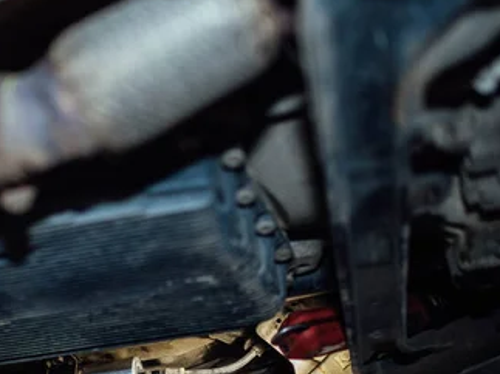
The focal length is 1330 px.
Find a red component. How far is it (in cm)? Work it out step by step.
Location: (310, 334)
Opposite edges: (271, 342), (342, 326)
Span in the image = sqrt((342 - 271)^2 + (342 - 326)^2) = 73 px
True span: about 8.4 cm
Depth = focal length * true span / span in the image = 1330 * 8.4 / 73 = 153.0 cm
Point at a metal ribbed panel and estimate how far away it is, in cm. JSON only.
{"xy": [82, 277], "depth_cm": 132.8}
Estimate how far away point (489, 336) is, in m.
1.497
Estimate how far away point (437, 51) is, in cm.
112.7
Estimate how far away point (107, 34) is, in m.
1.114
